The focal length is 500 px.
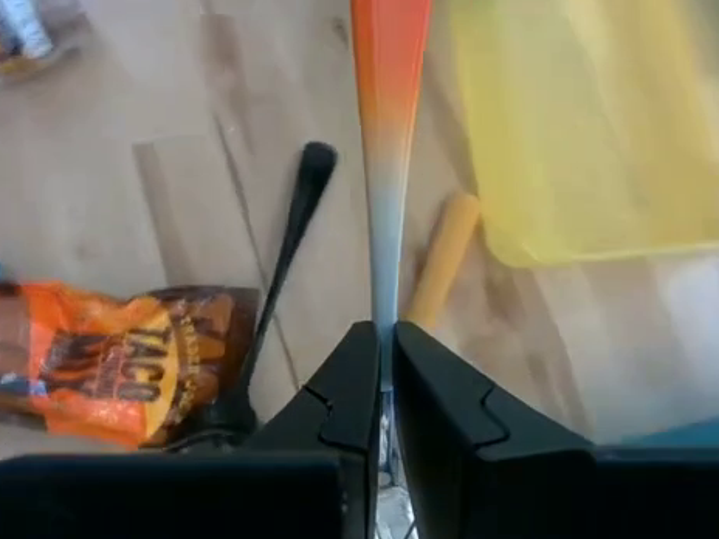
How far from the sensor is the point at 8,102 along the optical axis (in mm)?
242

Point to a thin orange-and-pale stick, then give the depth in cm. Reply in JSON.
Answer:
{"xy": [389, 144], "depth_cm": 9.9}

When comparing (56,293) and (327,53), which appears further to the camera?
(327,53)

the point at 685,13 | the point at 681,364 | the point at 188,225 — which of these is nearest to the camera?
the point at 188,225

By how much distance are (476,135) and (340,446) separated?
26.4cm

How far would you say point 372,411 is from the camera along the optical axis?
0.226 ft

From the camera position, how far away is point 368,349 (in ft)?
0.301

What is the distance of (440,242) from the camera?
0.885 feet

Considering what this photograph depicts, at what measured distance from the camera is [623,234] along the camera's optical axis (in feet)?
0.989

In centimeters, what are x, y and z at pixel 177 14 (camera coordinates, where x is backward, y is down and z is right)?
(-27.0, -13.9, -9.9)

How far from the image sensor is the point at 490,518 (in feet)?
0.191

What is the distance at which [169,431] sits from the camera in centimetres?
22.4

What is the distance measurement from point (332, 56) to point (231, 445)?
0.213 meters

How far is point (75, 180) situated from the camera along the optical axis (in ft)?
0.797

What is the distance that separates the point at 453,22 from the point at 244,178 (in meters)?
0.162

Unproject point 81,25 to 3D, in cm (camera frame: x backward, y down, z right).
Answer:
(-23.5, -11.7, -13.3)

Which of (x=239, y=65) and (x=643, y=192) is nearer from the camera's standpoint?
(x=239, y=65)

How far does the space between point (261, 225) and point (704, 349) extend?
0.872ft
